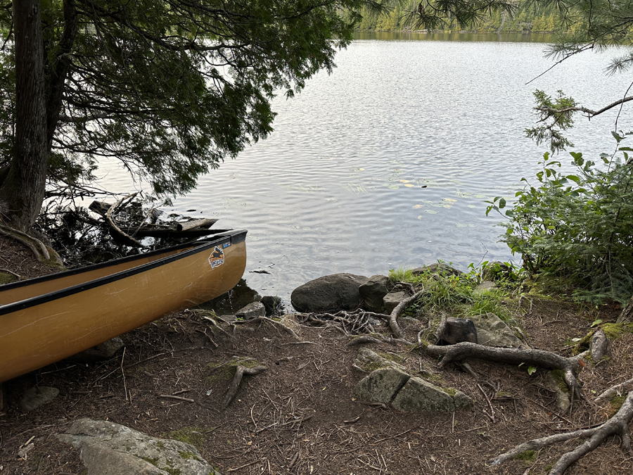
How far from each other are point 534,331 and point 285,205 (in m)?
5.93

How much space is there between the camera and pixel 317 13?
204 inches

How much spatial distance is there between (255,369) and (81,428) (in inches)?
51.7

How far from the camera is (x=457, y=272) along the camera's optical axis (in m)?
6.04

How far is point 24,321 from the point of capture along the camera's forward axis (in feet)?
9.61

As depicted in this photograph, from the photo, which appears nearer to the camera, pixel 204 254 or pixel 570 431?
pixel 570 431

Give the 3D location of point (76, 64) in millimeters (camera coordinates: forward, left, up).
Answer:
(5930, 3202, 2306)

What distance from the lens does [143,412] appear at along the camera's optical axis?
2.96 meters

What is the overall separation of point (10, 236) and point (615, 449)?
5.94 metres

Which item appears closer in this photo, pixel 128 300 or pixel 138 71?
pixel 128 300

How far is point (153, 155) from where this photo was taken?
6824mm

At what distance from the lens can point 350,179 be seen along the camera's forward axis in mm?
10312

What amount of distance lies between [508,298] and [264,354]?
2.59 metres

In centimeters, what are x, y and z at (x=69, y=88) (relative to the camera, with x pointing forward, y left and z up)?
(606, 336, 203)

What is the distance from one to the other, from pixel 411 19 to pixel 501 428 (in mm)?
3335

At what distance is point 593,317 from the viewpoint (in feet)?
12.9

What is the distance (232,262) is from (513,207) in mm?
5526

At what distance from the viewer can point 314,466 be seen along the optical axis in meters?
2.67

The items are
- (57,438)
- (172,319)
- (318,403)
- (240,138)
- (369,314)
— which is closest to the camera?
(57,438)

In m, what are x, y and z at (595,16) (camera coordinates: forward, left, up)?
(4.21, -2.64, 2.09)

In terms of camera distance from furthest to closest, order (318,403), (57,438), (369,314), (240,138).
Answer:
(240,138) → (369,314) → (318,403) → (57,438)

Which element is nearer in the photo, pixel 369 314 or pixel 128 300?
pixel 128 300

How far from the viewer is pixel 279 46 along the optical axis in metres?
5.34
